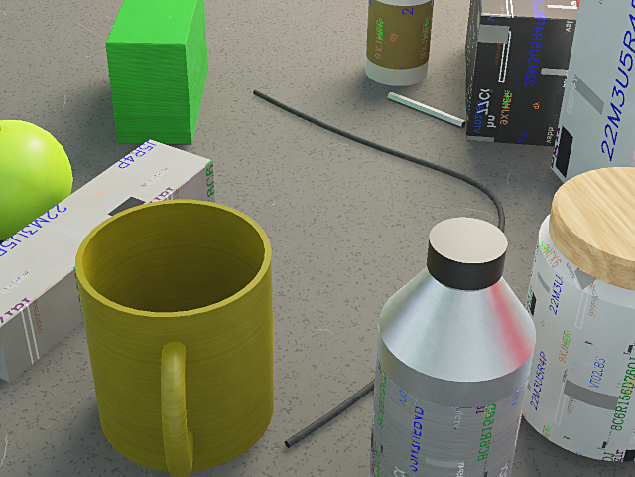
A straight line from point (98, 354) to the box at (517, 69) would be 37.7 cm long.
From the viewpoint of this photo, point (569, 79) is 65.4 cm away.
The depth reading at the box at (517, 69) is 69.0 cm.
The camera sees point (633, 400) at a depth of 45.2 cm.
